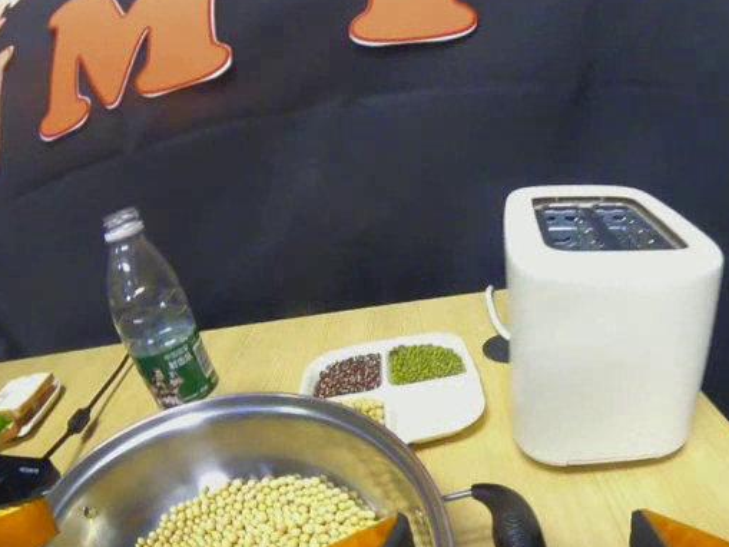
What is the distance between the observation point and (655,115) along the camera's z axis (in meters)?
0.496

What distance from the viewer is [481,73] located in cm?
52.9

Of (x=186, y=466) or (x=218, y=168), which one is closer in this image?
(x=186, y=466)

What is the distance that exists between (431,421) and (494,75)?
18.83 inches

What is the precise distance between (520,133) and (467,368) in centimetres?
36.7

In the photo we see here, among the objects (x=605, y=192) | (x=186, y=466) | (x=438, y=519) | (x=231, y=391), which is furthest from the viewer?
(x=231, y=391)

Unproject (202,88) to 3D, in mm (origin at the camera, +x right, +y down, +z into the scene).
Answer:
(-244, -286, 563)

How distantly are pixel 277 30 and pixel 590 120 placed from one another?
1.461 feet

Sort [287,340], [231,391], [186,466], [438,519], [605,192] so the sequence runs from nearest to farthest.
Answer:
[438,519] → [186,466] → [605,192] → [231,391] → [287,340]

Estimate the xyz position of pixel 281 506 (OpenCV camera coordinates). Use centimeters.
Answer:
(-6.3, 15.8, 25.1)

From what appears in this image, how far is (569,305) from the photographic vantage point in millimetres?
207

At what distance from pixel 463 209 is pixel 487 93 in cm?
18.0

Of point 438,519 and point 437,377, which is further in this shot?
point 437,377

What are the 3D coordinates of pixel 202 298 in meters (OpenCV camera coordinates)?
(-0.250, 0.036, 0.670)

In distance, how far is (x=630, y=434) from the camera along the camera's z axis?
218 mm

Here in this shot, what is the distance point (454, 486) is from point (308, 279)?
1.421ft

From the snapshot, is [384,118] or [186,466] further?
[384,118]

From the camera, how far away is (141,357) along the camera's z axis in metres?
0.316

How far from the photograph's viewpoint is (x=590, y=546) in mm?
187

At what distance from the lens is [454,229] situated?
0.608 metres

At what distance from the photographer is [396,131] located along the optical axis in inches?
22.52

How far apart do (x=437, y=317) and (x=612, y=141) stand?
357 millimetres

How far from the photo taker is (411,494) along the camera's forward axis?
0.199m
